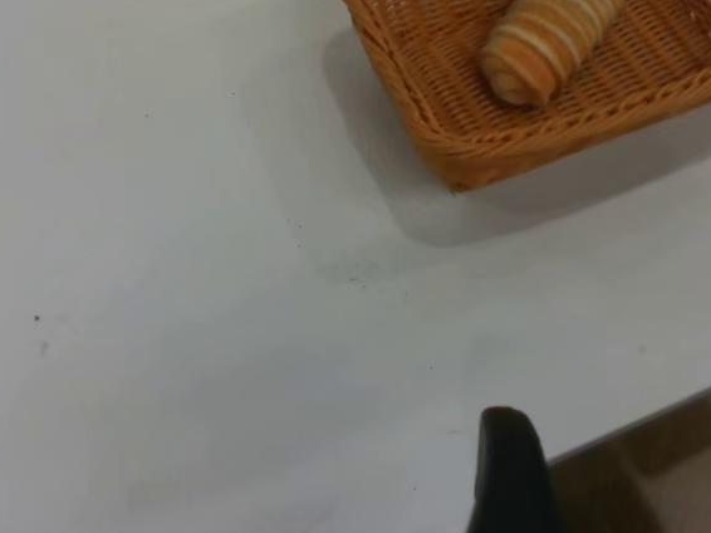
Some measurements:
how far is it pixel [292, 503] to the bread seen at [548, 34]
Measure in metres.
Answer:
0.332 metres
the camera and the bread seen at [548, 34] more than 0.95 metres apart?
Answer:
No
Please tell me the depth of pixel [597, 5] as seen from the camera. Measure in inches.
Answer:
20.3 inches
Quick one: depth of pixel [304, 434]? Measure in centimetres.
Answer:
43.7 centimetres
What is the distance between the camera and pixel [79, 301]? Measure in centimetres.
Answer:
48.4 centimetres
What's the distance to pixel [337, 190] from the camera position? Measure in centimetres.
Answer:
51.7 centimetres
